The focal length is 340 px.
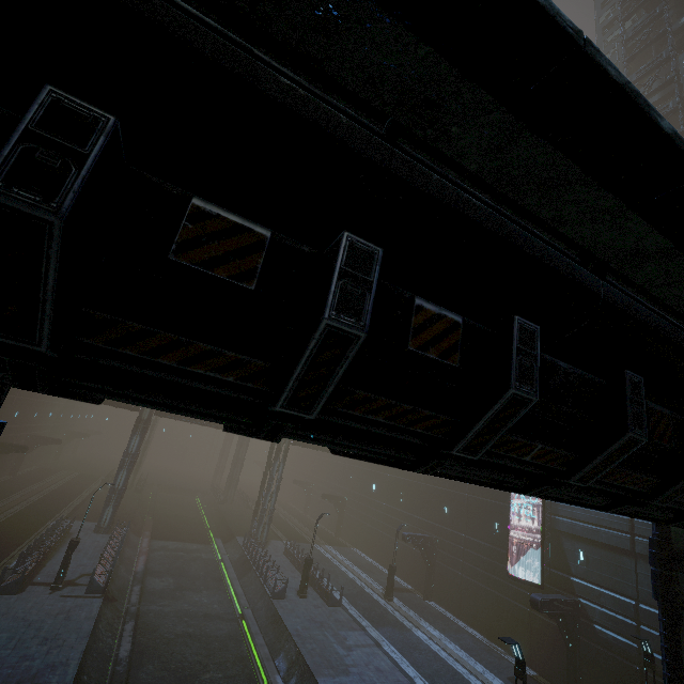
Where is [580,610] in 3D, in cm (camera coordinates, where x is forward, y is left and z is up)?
(1995, -1394, -1568)

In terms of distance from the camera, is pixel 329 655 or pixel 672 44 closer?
pixel 329 655

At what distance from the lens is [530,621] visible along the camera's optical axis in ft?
73.2

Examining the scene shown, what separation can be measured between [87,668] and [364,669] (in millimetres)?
12843

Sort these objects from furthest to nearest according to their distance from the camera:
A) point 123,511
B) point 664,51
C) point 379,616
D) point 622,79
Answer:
point 664,51 → point 123,511 → point 379,616 → point 622,79

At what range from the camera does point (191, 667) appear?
55.3 feet

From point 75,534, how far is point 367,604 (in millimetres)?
23623

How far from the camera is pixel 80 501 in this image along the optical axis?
36469 millimetres

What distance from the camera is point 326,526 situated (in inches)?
1945

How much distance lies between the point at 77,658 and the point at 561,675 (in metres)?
25.3

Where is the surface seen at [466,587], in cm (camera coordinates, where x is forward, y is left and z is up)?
(2681, -976, -1923)

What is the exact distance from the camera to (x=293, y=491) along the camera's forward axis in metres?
64.4

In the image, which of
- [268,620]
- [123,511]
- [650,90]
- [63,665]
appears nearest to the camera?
[63,665]

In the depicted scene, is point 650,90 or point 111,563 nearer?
point 111,563

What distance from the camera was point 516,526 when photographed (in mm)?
25047

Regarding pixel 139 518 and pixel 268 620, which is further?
pixel 139 518

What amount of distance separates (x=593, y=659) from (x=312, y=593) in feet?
57.4

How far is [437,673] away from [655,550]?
17176 millimetres

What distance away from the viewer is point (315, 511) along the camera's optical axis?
53781mm

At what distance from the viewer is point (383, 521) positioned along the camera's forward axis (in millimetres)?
38344

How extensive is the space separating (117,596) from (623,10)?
88.1 metres

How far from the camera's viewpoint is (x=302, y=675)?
663 inches

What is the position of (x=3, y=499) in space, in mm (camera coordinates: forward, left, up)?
(32000, 31650, -14750)
